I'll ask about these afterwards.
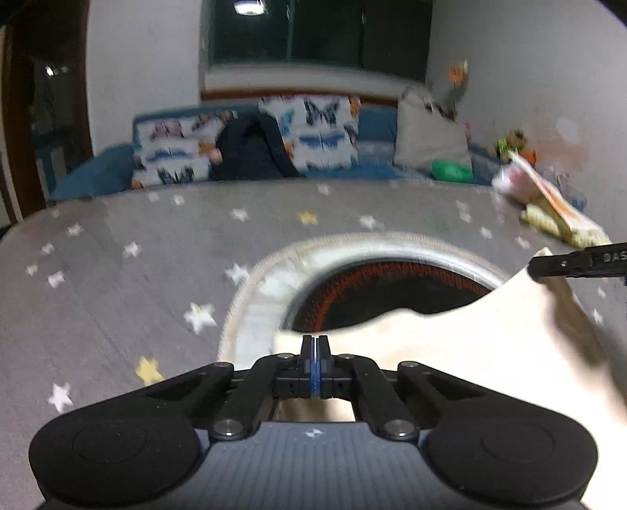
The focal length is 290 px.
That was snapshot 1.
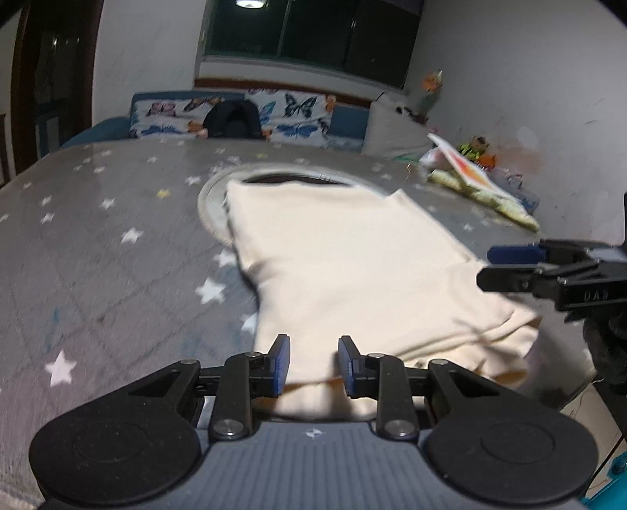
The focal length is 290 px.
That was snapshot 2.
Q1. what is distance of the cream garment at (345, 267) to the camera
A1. approximately 0.255 m

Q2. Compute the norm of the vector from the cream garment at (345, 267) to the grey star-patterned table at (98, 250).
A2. approximately 0.235 m

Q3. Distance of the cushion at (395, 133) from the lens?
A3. approximately 1.930 m

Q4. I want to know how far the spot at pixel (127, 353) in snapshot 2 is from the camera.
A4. approximately 0.153 m

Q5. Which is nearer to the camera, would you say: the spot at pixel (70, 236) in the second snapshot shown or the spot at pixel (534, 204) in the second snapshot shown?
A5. the spot at pixel (70, 236) in the second snapshot shown

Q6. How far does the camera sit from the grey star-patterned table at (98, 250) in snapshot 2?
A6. approximately 0.222 m

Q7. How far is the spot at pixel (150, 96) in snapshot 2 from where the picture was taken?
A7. approximately 1.416 m

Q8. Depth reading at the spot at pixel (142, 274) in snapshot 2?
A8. approximately 0.213 m

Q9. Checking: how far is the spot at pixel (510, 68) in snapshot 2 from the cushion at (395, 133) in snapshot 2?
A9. approximately 1.105 m

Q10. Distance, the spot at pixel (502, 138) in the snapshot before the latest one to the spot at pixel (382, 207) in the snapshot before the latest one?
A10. approximately 2.073 m

